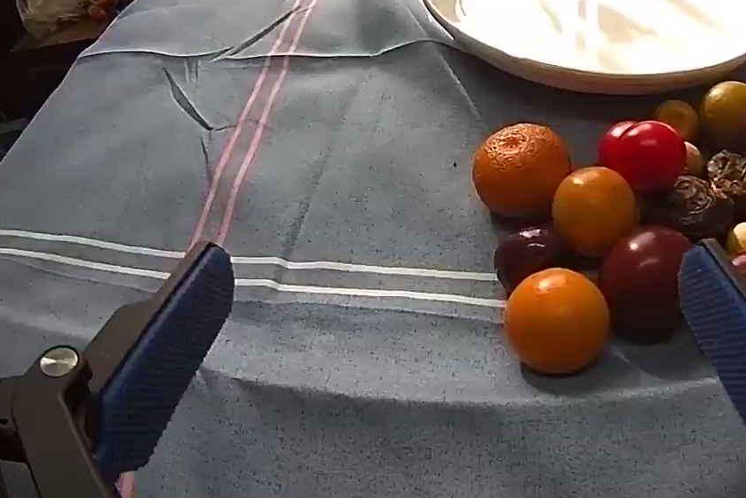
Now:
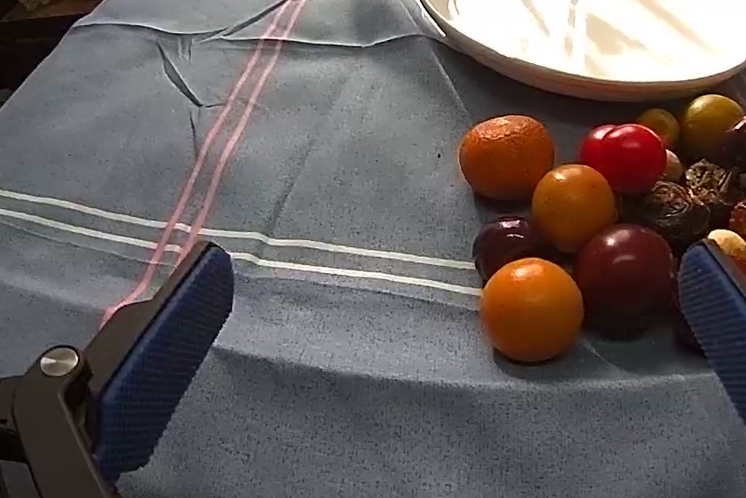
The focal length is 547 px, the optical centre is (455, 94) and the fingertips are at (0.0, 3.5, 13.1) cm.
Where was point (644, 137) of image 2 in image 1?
[661, 133]
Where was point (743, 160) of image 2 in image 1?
out of view
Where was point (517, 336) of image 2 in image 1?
[543, 349]
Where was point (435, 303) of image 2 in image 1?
[459, 319]
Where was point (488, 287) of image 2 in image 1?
[512, 301]
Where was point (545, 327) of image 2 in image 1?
[571, 338]
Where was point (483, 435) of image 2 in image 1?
[514, 452]
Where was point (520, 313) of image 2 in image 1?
[545, 326]
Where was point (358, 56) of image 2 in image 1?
[366, 66]
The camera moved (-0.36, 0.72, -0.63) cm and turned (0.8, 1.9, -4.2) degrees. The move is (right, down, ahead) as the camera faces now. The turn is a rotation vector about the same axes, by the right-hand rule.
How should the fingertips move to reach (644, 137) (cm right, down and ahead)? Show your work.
Same point in image 1: (661, 133)
Lens distortion: too large to triangulate
Depth by eye: about 22.8 cm
Right of the camera: about 8.3 cm
Down from the camera: about 1.9 cm
From the fingertips = (right, down, depth) - fingertips = (8.3, 1.9, 22.8) - (0.0, 3.5, 13.1) = (8.3, -1.6, 9.7) cm
Between the fingers? no
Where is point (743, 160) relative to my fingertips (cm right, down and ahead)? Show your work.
Same point in image 1: out of view, so can't triangulate
Depth by eye: about 23.9 cm
Right of the camera: about 14.1 cm
Down from the camera: about 3.2 cm
From the fingertips = (right, down, depth) - fingertips = (14.1, 3.2, 23.9) - (0.0, 3.5, 13.1) = (14.1, -0.3, 10.8) cm
Between the fingers? no
